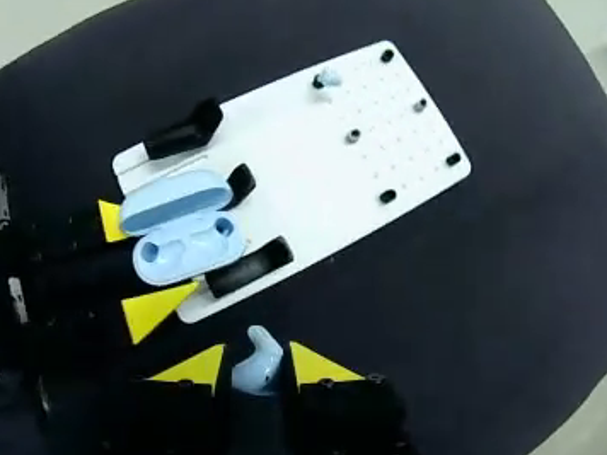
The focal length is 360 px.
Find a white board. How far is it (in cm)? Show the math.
Location: (321, 183)
Edge pixels: (254, 90), (333, 255)
Size in the image = sqrt((333 - 254)^2 + (255 - 90)^2) = 183 px
Real size ≈ 15.9 cm
Distance = focal length * real size / size in the image = 360 * 15.9 / 183 = 31.3 cm
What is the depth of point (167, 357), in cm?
27.0
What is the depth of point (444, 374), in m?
0.275
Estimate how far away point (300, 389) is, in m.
0.094
